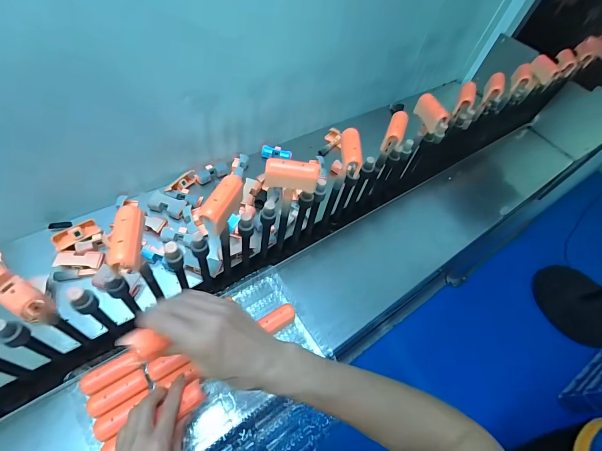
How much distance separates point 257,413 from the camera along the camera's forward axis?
47.5 centimetres

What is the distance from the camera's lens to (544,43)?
1299mm

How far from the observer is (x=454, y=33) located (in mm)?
1077

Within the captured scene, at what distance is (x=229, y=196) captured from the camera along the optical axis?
39.1cm

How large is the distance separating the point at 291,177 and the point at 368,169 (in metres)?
0.206

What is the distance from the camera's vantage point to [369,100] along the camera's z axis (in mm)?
930

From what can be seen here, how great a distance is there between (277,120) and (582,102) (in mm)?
986

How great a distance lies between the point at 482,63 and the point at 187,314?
1.280 m

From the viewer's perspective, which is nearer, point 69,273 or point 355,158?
point 355,158

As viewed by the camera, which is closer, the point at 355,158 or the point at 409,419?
the point at 409,419

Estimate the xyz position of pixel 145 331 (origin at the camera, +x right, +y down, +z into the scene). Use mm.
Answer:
(-156, 105, 306)

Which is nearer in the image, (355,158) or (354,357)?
(355,158)

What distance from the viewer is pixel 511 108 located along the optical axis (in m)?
0.838

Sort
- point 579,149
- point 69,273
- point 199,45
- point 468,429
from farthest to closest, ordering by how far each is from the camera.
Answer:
point 579,149
point 199,45
point 69,273
point 468,429

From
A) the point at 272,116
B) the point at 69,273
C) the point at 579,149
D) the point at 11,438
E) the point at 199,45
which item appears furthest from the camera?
the point at 579,149

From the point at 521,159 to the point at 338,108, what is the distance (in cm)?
66.9

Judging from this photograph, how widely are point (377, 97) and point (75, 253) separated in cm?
87.5

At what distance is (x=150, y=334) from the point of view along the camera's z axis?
30.6cm

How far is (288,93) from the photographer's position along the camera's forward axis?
2.483 feet

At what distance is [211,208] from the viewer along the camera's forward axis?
37.4 cm

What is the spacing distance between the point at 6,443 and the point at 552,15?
6.616ft

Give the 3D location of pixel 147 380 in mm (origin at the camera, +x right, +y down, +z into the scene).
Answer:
(-231, 232, 460)

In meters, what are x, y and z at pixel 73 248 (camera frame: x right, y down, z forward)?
(-0.421, 0.041, 0.559)
